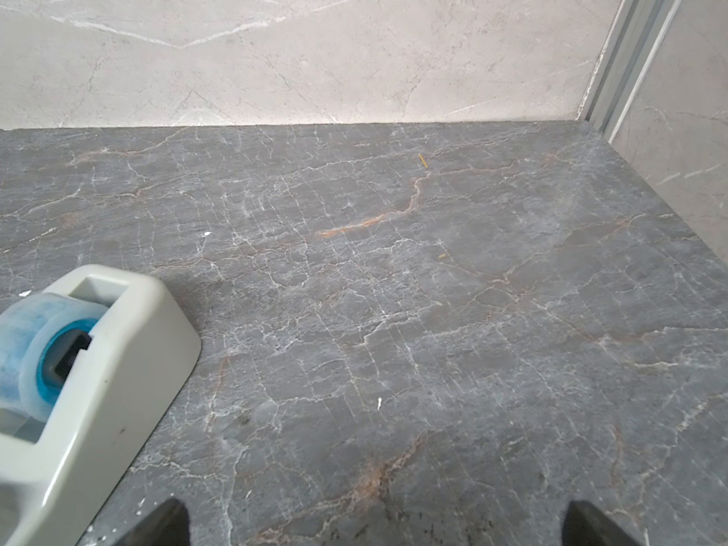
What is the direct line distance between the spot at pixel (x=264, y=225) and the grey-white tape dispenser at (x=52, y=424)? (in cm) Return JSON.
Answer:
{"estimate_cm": 17.4}
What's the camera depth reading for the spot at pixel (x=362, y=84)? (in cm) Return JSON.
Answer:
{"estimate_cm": 41.7}
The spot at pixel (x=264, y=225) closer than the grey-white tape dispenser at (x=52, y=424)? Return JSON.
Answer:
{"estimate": false}
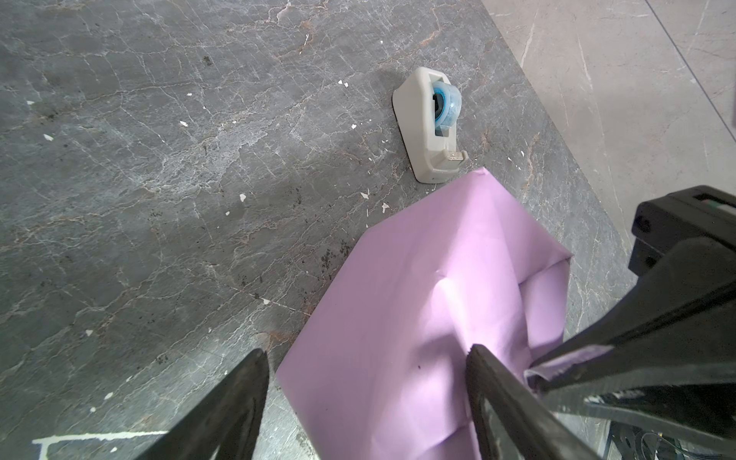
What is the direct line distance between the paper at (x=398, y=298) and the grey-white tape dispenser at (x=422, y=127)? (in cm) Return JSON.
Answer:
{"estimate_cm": 22.1}
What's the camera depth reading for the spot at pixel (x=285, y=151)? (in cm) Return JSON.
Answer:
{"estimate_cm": 23.3}
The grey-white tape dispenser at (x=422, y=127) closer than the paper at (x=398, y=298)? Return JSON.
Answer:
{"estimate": false}
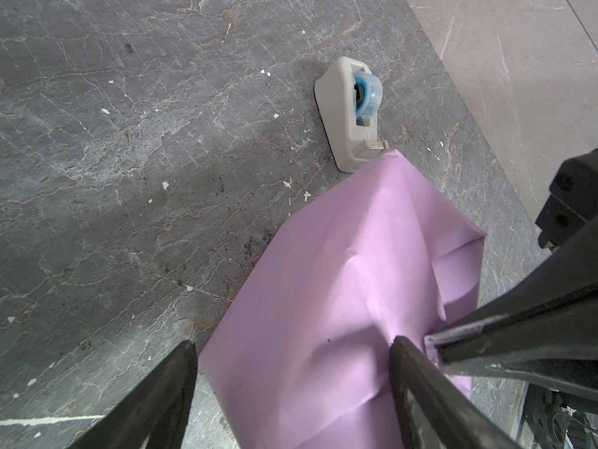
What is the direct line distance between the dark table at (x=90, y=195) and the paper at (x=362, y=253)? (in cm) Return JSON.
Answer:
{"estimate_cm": 18.6}
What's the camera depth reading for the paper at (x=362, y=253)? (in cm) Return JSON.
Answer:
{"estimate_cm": 10.3}
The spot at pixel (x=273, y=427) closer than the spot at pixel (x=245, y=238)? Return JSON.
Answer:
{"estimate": true}
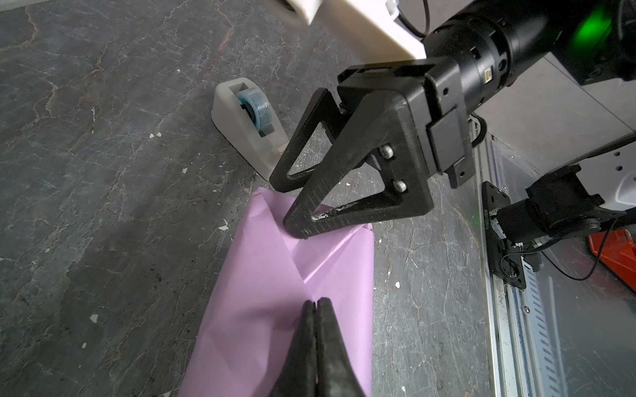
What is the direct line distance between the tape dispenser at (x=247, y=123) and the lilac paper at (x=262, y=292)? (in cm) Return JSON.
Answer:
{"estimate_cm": 20.2}
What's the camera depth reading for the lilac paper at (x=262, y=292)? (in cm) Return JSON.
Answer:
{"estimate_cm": 10.3}
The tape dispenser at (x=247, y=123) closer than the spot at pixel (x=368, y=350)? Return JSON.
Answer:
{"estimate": false}
